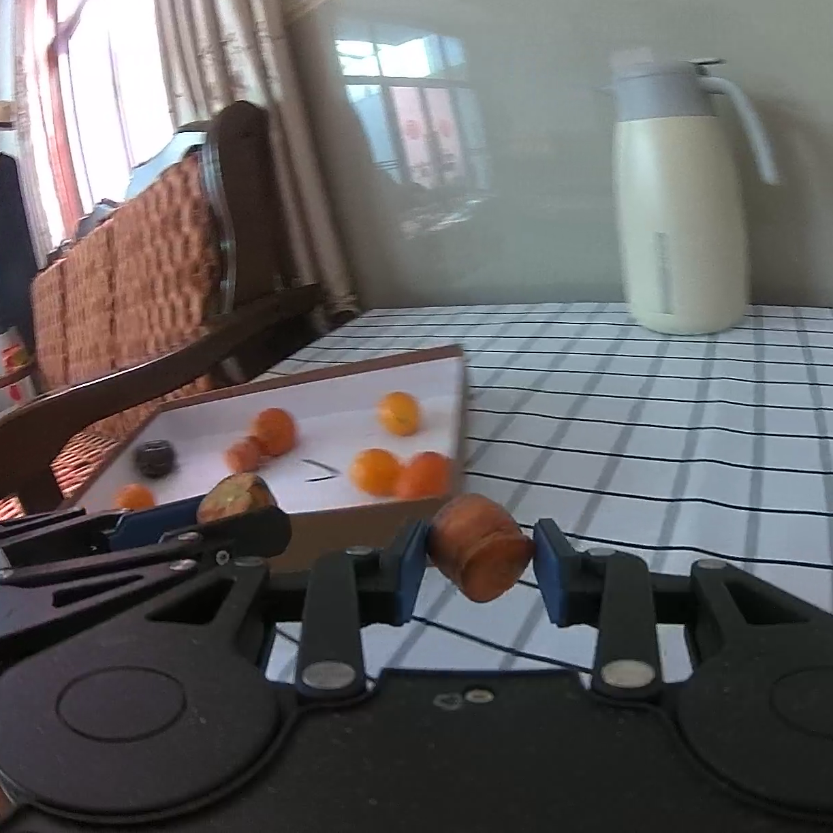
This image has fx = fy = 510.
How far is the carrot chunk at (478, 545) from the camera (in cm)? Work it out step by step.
Physical span ≈ 2.4 cm
Opposite edges: (447, 577), (510, 514)
Span in the image = √((510 − 447)² + (577 − 514)²) = 89 px
Distance from the camera = focal length × physical span ÷ span in the image = 510 × 2.4 ÷ 89 = 13.8 cm
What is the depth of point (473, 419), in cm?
40.6
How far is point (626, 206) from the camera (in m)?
0.455
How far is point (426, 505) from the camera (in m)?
0.239
